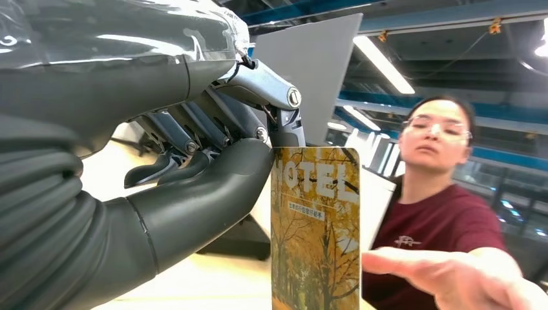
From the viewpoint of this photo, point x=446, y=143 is 66.2 centimetres away.
